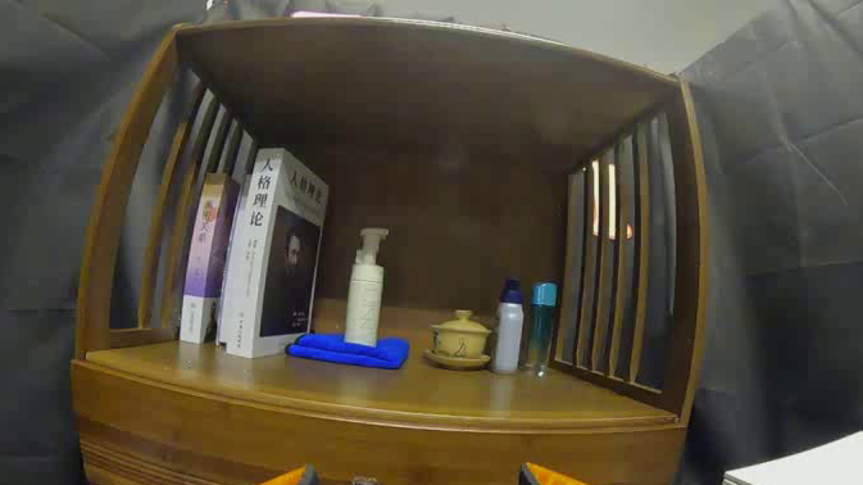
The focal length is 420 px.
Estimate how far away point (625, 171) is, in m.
0.460
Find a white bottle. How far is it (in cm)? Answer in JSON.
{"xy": [364, 272], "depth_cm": 54.2}
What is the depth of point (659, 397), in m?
0.337
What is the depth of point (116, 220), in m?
0.302
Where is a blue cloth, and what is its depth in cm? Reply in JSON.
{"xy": [313, 345], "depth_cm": 48.4}
